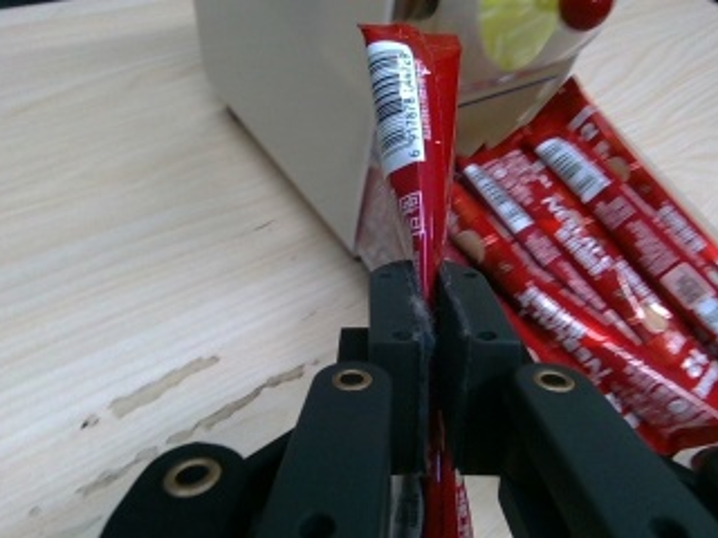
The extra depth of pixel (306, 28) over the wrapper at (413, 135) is 8.5 centimeters.
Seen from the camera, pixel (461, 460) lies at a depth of 8.1 centimeters.
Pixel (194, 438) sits 19.4 centimeters from the camera.
